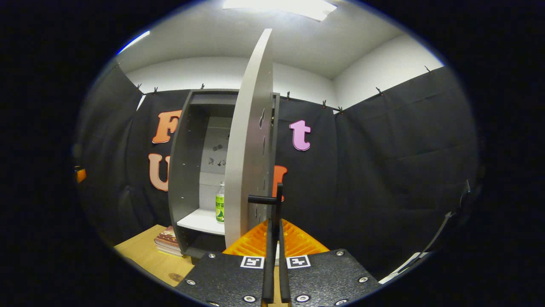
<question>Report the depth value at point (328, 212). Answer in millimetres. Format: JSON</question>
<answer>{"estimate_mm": 1100}</answer>
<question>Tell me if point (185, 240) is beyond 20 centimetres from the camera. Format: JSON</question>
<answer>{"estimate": true}</answer>
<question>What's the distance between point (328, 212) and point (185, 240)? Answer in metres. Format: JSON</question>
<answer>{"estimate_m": 1.157}</answer>
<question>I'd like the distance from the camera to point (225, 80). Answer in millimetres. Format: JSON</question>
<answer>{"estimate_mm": 1570}</answer>
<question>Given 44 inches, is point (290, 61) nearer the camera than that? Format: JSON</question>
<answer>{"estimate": false}</answer>
